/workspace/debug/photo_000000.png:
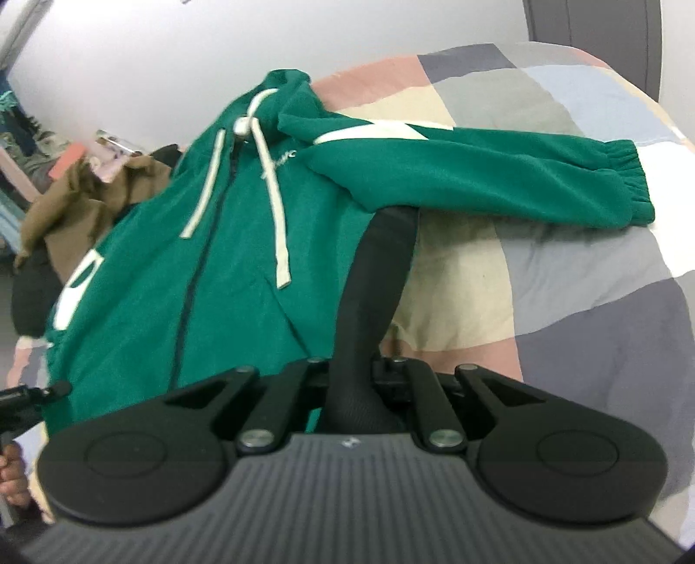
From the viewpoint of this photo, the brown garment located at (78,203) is 52.1cm away.
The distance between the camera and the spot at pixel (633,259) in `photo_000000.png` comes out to 20.4cm.
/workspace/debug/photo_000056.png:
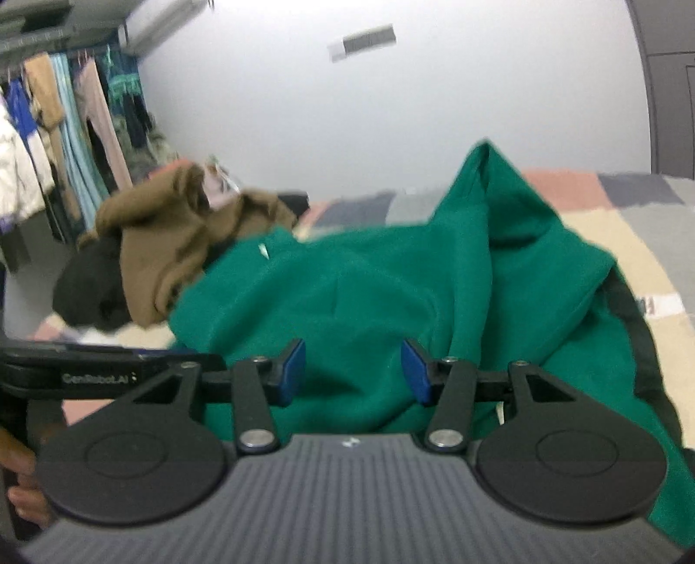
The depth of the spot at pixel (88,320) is 42.8cm.
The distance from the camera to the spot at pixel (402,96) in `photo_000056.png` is 138.1cm.
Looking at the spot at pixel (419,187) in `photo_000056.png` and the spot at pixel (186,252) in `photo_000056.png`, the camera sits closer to the spot at pixel (186,252) in `photo_000056.png`.
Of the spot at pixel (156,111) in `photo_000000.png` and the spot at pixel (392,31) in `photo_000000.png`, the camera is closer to the spot at pixel (392,31) in `photo_000000.png`.
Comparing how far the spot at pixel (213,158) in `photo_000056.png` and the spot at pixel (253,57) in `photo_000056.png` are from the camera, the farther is the spot at pixel (213,158) in `photo_000056.png`.
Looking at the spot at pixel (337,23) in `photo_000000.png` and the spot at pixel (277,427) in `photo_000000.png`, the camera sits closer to the spot at pixel (277,427) in `photo_000000.png`.
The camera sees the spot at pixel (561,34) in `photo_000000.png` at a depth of 89.5cm.
